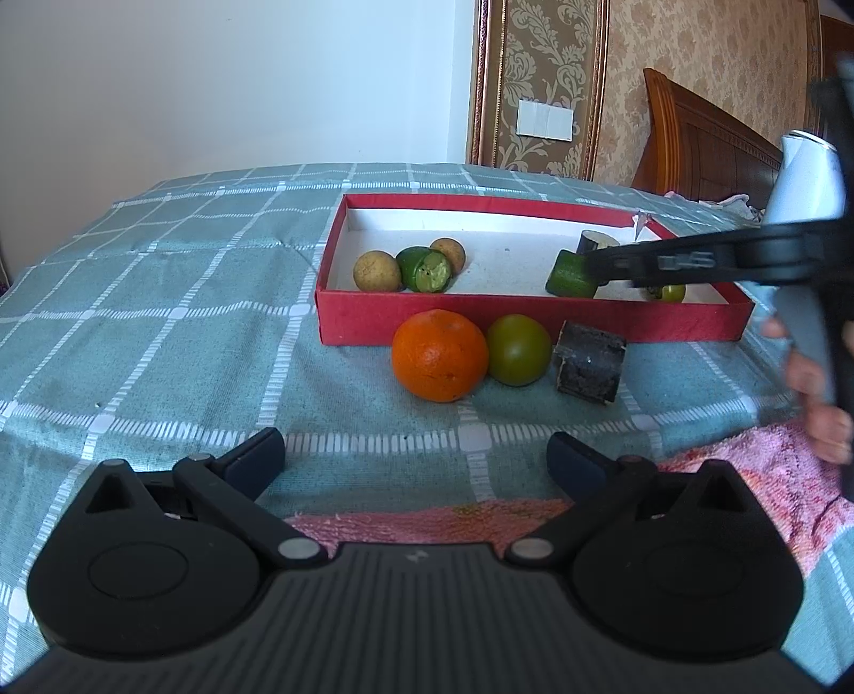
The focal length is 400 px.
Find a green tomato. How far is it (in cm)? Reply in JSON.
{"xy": [520, 343], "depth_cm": 17.8}
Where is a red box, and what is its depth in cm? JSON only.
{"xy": [511, 239], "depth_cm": 34.8}
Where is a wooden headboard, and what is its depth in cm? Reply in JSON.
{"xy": [701, 152], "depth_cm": 99.2}
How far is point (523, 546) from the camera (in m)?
0.061
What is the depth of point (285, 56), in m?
0.651
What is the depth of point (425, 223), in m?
0.355
